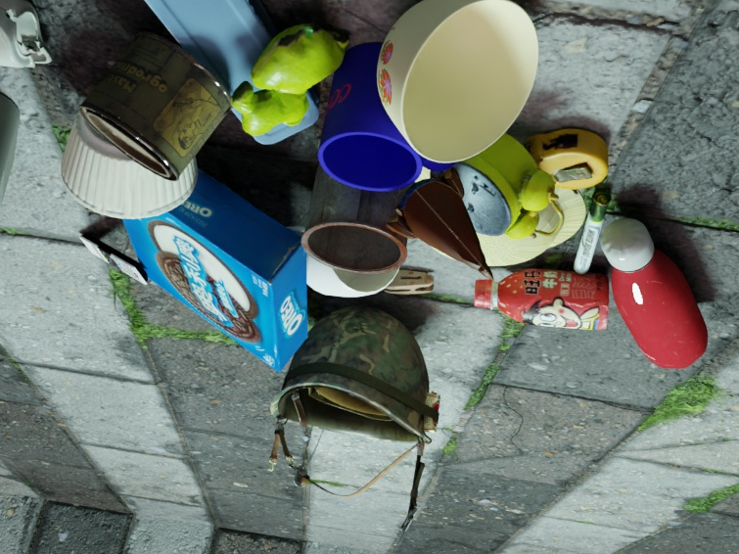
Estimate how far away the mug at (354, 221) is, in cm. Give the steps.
Edges: (301, 239), (406, 239)
Real size ≈ 9.2 cm
Size in pixels = 406 - 301 = 105 px
Focal length ≈ 900 px
Depth = focal length * real size / size in pixels = 900 * 9.2 / 105 = 78.9 cm
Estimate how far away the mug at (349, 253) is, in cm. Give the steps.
Edges: (306, 259), (405, 259)
Real size ≈ 9.5 cm
Size in pixels = 405 - 306 = 99 px
Depth = focal length * real size / size in pixels = 900 * 9.5 / 99 = 86.4 cm
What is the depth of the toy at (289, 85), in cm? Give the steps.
Edges: (323, 28), (247, 134)
Real size ≈ 9.7 cm
Size in pixels = sqrt((323 - 247)^2 + (134 - 28)^2) = 130 px
Depth = focal length * real size / size in pixels = 900 * 9.7 / 130 = 67.2 cm
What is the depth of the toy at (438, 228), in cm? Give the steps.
Edges: (450, 169), (487, 278)
Real size ≈ 9.2 cm
Size in pixels = sqrt((487 - 450)^2 + (278 - 169)^2) = 115 px
Depth = focal length * real size / size in pixels = 900 * 9.2 / 115 = 72.0 cm
